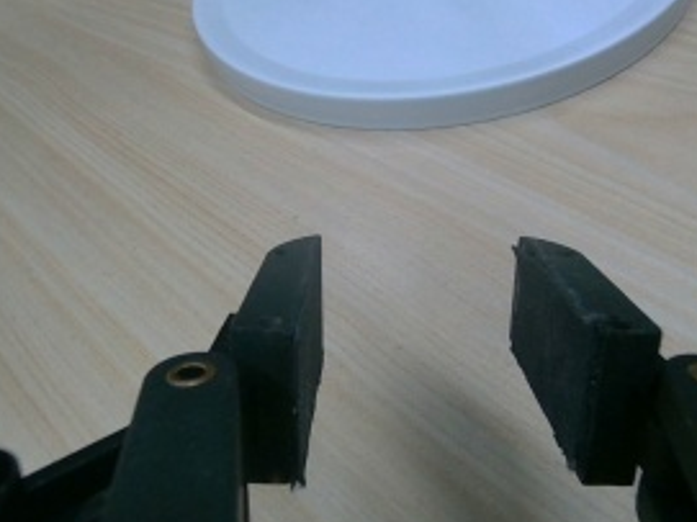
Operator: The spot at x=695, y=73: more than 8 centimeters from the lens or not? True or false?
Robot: true
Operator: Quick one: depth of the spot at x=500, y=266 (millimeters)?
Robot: It's 145 millimeters away.
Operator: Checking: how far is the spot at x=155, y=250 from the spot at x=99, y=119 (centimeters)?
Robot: I get 8.2 centimeters.
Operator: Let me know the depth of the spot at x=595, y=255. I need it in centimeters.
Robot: I'd estimate 14.2 centimeters.
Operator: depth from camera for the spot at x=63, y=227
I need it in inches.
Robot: About 7.4 inches from the camera.
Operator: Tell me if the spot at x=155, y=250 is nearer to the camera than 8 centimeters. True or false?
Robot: false
